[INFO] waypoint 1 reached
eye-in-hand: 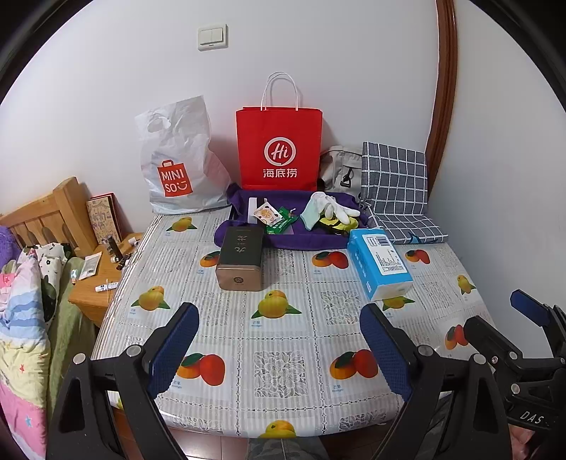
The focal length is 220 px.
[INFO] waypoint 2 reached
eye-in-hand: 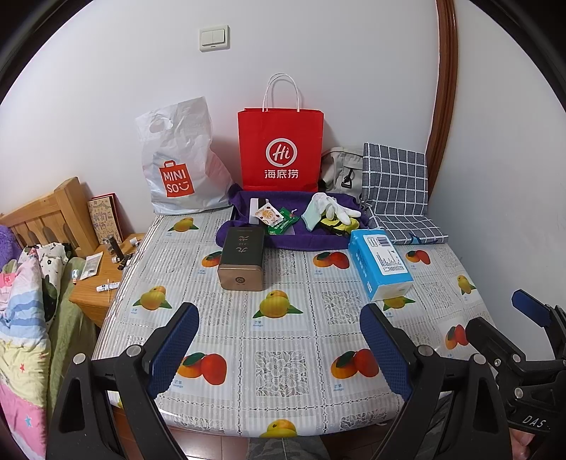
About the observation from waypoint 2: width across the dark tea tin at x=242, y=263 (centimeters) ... 7.9
